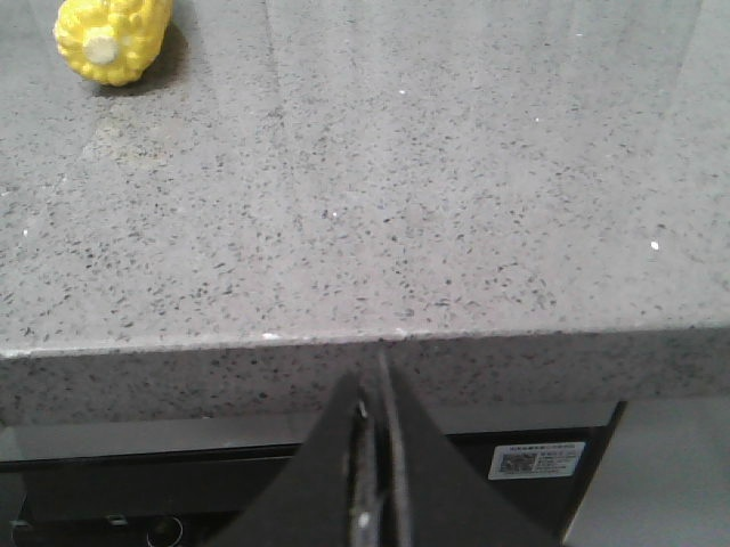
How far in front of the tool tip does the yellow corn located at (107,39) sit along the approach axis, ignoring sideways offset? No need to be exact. 20 centimetres forward.
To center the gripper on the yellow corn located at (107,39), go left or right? Left.
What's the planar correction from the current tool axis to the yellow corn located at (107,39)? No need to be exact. 13 centimetres left, 7 centimetres up.
